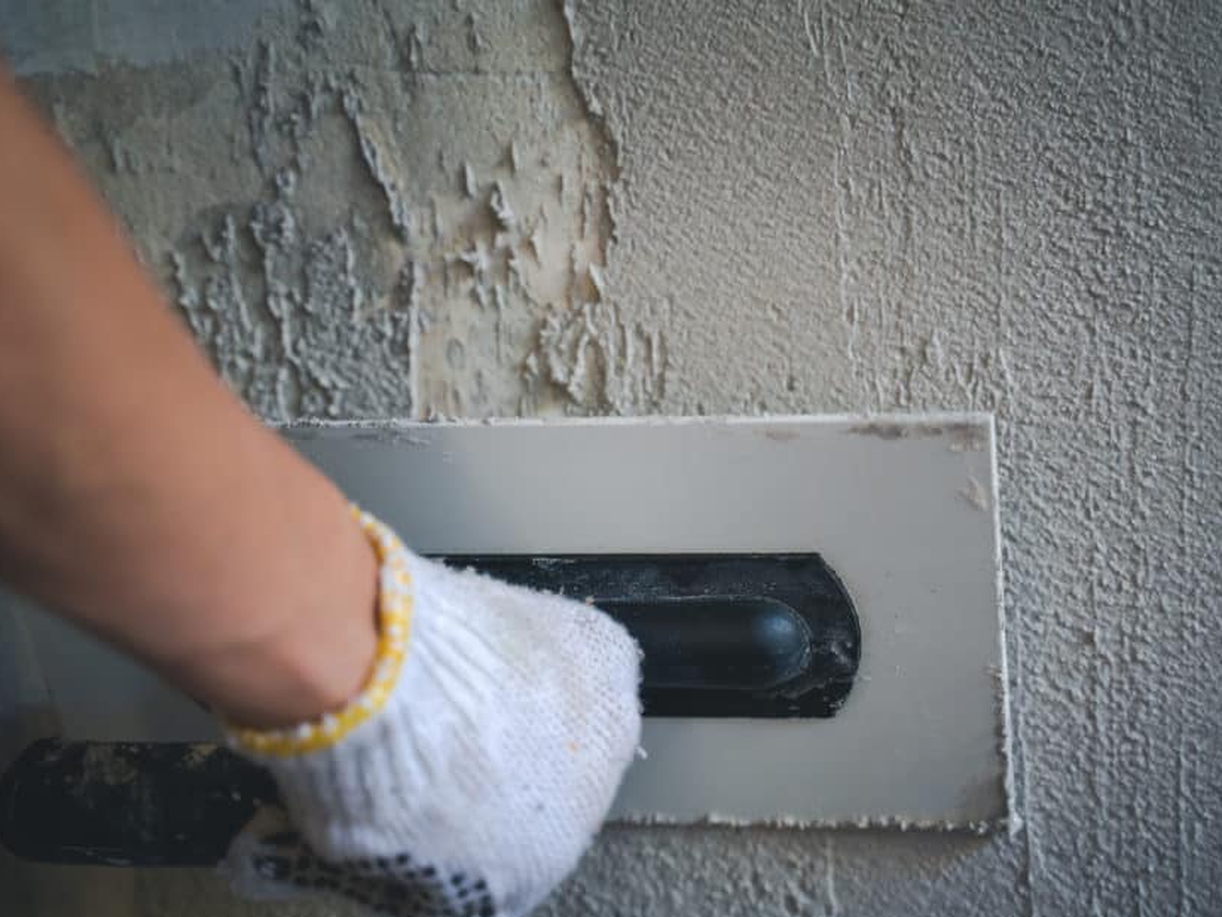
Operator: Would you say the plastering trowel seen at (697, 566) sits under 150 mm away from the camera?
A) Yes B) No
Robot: B) No
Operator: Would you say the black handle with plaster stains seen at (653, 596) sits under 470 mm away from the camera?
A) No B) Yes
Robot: B) Yes
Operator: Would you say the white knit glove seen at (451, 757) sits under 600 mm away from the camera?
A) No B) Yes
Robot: B) Yes
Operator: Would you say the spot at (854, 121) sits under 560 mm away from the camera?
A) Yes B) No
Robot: A) Yes
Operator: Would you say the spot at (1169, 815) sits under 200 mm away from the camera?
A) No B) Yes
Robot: A) No
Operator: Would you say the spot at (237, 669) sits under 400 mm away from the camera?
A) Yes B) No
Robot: A) Yes
